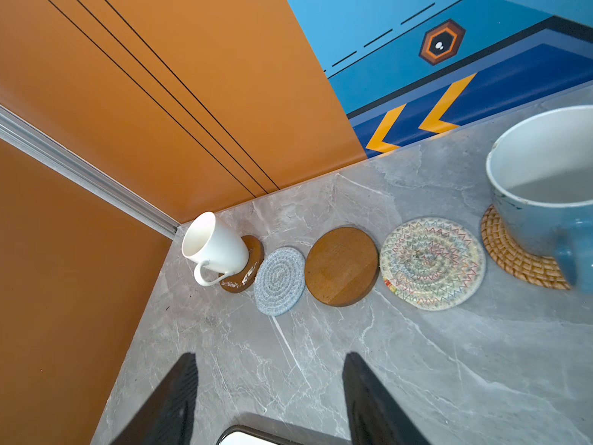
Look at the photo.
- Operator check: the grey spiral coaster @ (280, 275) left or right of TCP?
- Looks like right.
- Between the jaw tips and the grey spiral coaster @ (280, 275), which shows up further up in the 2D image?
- The grey spiral coaster @ (280, 275) is further up in the 2D image.
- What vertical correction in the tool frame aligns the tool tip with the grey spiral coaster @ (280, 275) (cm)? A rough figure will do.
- Move the gripper 18 cm down.
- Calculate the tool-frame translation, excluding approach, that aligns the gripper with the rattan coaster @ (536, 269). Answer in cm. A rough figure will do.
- It's 24 cm right and 6 cm down.
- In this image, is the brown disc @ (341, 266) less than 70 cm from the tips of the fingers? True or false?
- true
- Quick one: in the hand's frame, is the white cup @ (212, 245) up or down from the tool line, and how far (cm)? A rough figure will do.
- It's 13 cm down in the gripper's frame.
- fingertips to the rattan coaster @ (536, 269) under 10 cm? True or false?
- false
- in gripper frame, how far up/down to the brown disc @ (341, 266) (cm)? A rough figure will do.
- It's 12 cm down.
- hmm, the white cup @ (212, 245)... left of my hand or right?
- left
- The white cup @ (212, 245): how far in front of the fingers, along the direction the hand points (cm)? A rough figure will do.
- Close to 28 cm.
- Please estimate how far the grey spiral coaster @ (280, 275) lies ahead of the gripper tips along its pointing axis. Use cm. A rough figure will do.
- 27 cm or so.
